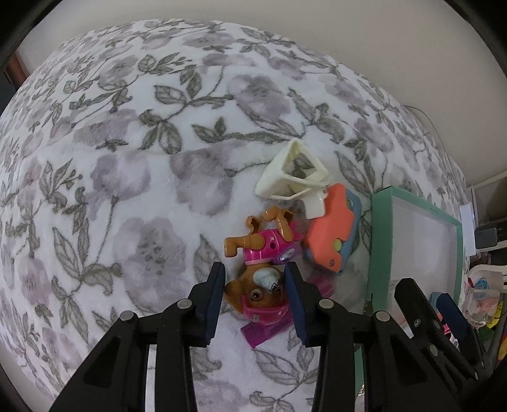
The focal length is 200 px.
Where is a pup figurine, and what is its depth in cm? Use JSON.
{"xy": [257, 295], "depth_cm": 11.0}
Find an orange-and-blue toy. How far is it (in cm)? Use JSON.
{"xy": [330, 238], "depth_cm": 13.9}
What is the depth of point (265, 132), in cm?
16.9
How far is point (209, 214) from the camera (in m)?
0.147
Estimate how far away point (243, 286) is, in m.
0.115
